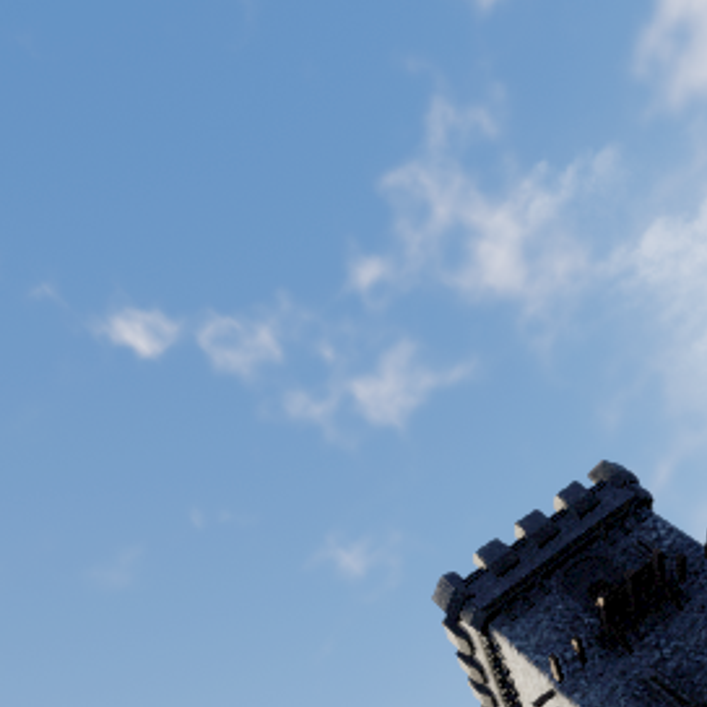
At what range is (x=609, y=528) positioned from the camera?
37.3 metres

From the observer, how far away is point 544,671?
3222 centimetres

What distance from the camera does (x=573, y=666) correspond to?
3186 cm

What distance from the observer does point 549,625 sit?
34.1 meters

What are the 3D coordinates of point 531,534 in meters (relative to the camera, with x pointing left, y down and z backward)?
(-8.38, 8.46, -37.64)

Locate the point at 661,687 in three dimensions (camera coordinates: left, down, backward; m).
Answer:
(-12.00, 13.00, -29.25)

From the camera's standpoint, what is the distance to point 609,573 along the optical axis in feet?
116

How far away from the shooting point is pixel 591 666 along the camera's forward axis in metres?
31.5

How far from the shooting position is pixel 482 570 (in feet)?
123

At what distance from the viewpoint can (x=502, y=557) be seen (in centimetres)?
3708

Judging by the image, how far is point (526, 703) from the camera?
3686cm
